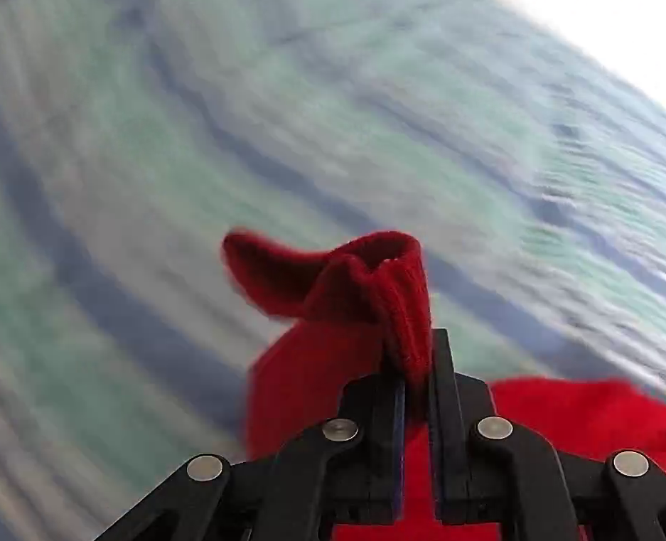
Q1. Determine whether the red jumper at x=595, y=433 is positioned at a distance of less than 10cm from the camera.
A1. No

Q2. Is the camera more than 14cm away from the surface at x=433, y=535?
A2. Yes

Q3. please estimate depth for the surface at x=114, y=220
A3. The camera's distance to the surface at x=114, y=220 comes out to 32.8cm.

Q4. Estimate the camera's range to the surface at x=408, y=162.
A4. The surface at x=408, y=162 lies at roughly 50.7cm from the camera.

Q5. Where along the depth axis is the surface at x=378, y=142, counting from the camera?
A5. Seen from the camera, the surface at x=378, y=142 lies at a depth of 51.2cm.

